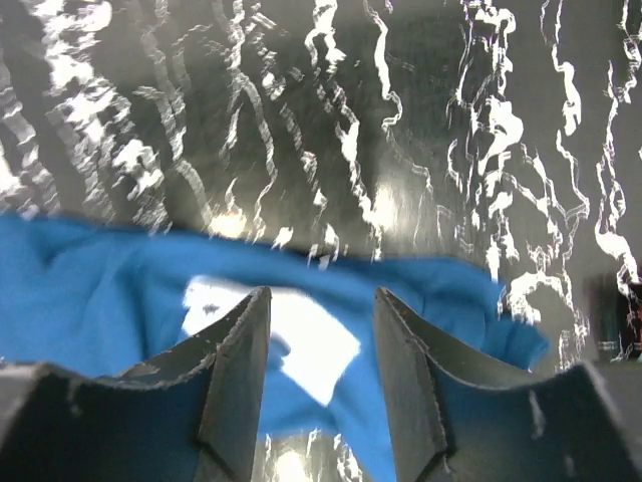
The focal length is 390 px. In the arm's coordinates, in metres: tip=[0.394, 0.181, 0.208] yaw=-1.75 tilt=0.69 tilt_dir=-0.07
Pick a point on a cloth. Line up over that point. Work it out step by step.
Cloth: at (96, 300)
Spot straight below the gripper: (342, 224)
Gap right in the picture ~ -0.230 m
Gap up in the picture ~ -0.072 m
Picture right, in the arm's axes = (cos(yaw), sin(yaw)) = (cos(-1.75), sin(-1.75)) = (-0.178, -0.984)
Picture up, in the arm's axes = (-sin(yaw), cos(yaw)) = (0.984, -0.178)
Move = gap right * picture right + gap up * picture up = -0.230 * (-0.178, -0.984) + (-0.072) * (0.984, -0.178) = (-0.030, 0.239) m
New position = tip + move = (0.394, 0.181) + (-0.030, 0.239) = (0.364, 0.420) m
Distance to move = sqrt((-0.030)**2 + 0.239**2) = 0.241 m
Lined up before moving (within 0.02 m)? 0.241 >= 0.02, so no
